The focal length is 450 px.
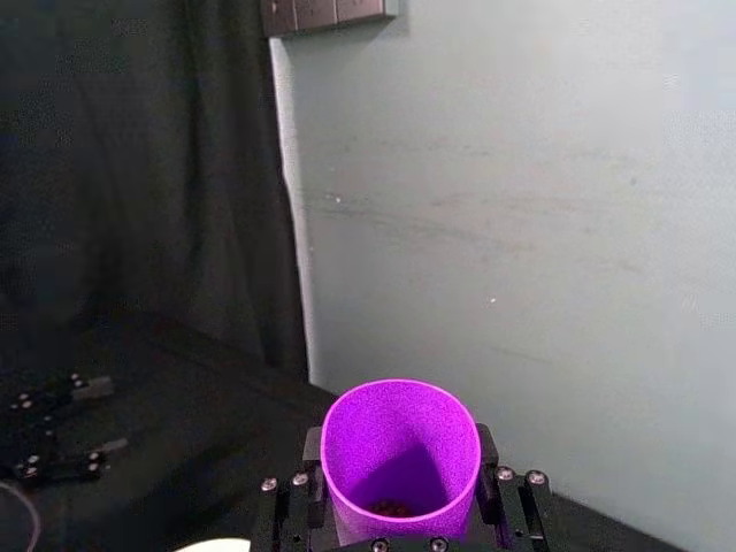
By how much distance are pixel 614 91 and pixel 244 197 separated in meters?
0.641

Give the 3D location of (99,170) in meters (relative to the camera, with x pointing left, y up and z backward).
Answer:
(0.446, 0.176, -0.749)

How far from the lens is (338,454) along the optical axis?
16.0 centimetres

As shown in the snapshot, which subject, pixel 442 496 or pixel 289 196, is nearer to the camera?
pixel 442 496

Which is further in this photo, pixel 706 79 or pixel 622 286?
pixel 622 286

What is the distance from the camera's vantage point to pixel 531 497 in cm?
13.3

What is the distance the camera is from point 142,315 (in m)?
0.853

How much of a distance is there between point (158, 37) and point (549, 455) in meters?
0.965

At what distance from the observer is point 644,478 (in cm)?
68.4

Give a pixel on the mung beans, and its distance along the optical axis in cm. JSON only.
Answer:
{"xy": [391, 506], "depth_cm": 17.5}

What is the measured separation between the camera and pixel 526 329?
2.361 ft

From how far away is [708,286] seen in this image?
21.66 inches

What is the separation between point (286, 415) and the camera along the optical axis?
0.565m

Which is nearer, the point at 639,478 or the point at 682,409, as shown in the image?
the point at 682,409

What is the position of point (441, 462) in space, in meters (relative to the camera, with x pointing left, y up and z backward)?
(-0.027, -0.068, -0.165)

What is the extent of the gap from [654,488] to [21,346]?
1.032 metres

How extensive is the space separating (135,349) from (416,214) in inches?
20.40

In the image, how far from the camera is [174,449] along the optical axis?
1.714 ft
